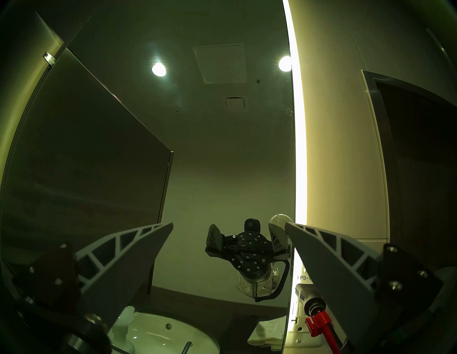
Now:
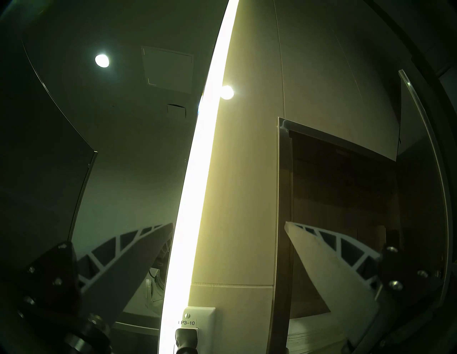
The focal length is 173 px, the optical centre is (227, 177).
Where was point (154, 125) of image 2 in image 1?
[217, 120]
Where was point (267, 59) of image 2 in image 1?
[330, 23]
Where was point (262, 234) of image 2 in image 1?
[372, 186]
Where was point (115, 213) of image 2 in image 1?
[197, 205]
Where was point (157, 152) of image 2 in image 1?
[224, 145]
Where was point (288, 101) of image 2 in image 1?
[364, 57]
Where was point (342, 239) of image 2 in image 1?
on the gripper
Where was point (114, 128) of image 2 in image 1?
[183, 130]
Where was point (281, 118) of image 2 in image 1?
[364, 71]
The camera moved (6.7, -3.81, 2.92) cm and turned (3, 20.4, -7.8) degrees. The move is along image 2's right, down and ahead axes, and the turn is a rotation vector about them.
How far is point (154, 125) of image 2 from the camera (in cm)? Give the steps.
Same point in image 1: (217, 120)
Lens distortion: small
With the camera's turn undone = (217, 120) rotated by (-3, -20.4, 7.8) degrees = (160, 121)
Shift in x = 160 − 154 = 6 px, too small to triangulate
Depth by eye ≈ 151.9 cm
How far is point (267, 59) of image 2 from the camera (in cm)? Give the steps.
Same point in image 1: (330, 23)
Lens distortion: too large to triangulate
Depth by eye ≈ 41.4 cm
